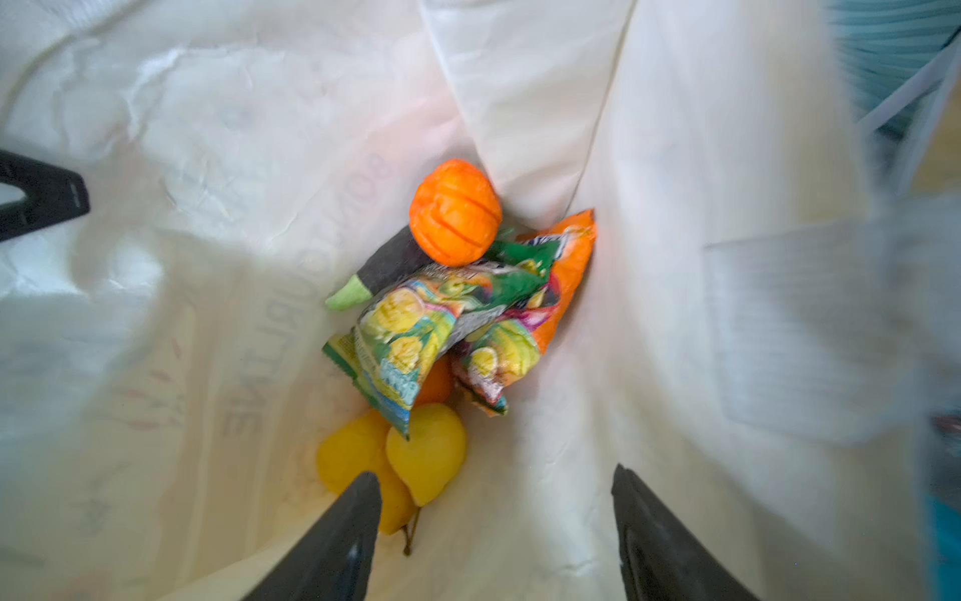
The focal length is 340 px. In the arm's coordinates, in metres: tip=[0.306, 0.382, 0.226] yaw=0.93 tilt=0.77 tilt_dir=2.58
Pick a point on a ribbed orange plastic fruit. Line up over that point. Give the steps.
Ribbed orange plastic fruit: at (456, 211)
Spot straight below the gripper: (505, 442)
Gap right in the image ≈ -0.029 m
Gap up in the image ≈ 0.136 m
Image right, in the arm's axes = (cos(yaw), sin(yaw)) = (cos(0.93), sin(0.93)) = (0.598, 0.802)
Image up, in the arm's axes = (-sin(yaw), cos(yaw)) = (-0.802, 0.598)
Move = gap right × image right + gap up × image up = -0.029 × (0.598, 0.802) + 0.136 × (-0.802, 0.598) = (-0.126, 0.058) m
New position = tip + move = (0.306, 0.382) + (-0.126, 0.058) = (0.180, 0.440) m
Distance to move = √((-0.126)² + 0.058²) = 0.139 m
Lined up to begin with (within 0.02 m)? 0.139 ≥ 0.02, so no
